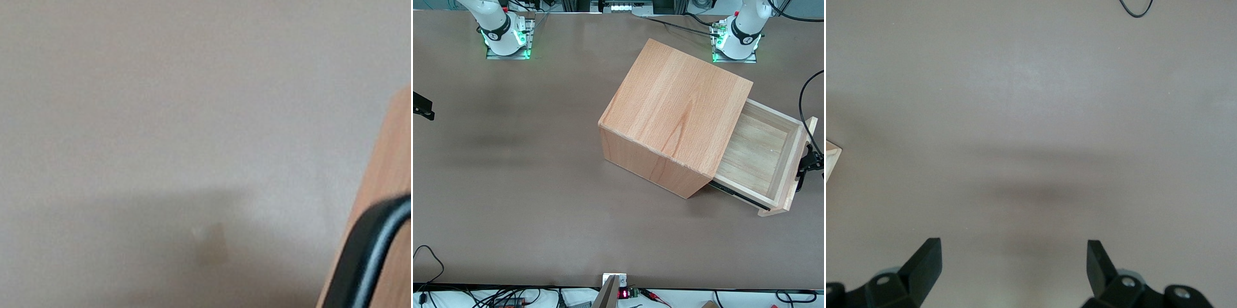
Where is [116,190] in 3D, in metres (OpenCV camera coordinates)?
(-0.065, 0.027, 0.382)

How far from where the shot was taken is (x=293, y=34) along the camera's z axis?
43.4 cm

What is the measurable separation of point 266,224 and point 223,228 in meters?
0.03

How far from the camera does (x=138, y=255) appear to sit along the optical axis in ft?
1.23

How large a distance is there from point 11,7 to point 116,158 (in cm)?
13.7

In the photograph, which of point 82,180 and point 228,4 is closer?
point 82,180

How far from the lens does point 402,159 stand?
0.21 m

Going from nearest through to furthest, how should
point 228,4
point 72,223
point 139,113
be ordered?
point 72,223 < point 139,113 < point 228,4

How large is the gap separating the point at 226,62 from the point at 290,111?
0.206ft

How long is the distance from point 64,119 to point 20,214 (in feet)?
0.25

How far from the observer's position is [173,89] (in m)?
0.41

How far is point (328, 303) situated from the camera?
0.12 metres

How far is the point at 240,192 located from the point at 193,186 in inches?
1.40

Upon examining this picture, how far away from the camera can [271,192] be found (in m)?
0.40

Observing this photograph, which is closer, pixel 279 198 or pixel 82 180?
pixel 82 180

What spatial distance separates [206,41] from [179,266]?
0.17 m

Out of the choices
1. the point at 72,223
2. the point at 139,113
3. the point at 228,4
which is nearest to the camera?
the point at 72,223

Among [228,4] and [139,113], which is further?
[228,4]

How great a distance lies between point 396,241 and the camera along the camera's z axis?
0.595ft

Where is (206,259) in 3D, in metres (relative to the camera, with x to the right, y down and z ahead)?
(0.000, 0.078, 0.383)

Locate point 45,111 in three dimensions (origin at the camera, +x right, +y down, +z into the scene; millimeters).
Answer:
(-116, -31, 385)

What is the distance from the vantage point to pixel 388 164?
216mm

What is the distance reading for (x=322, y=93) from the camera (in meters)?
0.43
